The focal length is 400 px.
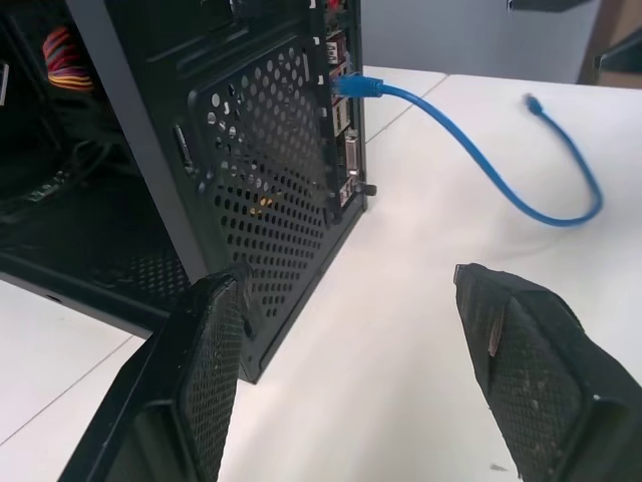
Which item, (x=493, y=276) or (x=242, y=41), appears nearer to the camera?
(x=493, y=276)

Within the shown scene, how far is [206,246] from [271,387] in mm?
105

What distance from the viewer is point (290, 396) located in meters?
0.22

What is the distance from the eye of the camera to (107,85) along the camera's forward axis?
0.12 m

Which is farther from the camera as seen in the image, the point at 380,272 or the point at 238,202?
the point at 380,272

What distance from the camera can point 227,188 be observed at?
172 mm

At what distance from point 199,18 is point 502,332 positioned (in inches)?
5.56

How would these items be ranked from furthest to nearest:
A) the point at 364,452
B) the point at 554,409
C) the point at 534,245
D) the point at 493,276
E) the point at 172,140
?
the point at 534,245, the point at 364,452, the point at 172,140, the point at 493,276, the point at 554,409

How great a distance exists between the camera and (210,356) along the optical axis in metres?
0.07

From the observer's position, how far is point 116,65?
0.12 metres

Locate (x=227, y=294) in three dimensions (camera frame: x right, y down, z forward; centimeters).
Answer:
(-2.0, 1.1, 8.5)

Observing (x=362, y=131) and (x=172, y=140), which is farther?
(x=362, y=131)

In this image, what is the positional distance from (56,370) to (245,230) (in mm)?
172

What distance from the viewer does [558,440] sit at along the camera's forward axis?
0.06 metres

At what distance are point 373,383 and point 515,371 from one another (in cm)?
16.3

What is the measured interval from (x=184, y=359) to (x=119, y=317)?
0.24 metres

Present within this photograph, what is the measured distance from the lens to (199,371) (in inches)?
2.58

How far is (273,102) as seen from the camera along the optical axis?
193 millimetres

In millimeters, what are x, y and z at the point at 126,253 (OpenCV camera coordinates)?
(-159, 8, 323)

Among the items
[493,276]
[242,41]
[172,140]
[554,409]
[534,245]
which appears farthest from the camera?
[534,245]

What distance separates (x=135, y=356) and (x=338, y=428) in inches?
6.52

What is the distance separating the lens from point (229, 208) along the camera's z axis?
176mm

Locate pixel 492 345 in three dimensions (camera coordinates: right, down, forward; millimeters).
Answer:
(35, 21, 80)
